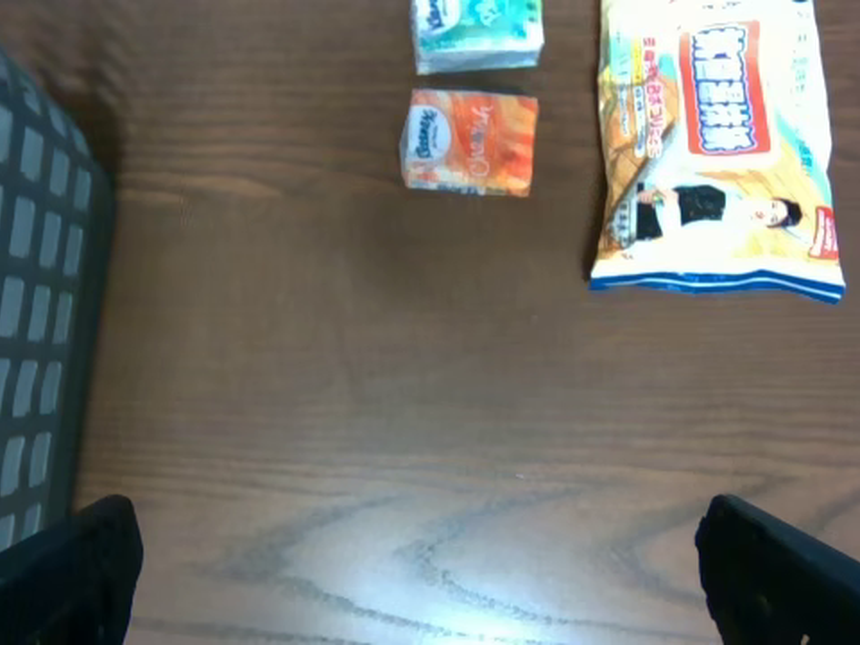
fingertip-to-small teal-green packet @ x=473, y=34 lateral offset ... right 3.5 cm
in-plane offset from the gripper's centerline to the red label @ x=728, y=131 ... right 17.0 cm, up 2.8 cm
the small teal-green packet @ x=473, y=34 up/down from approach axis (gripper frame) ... up 7.5 cm
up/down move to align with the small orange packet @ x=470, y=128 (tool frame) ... up 2.7 cm
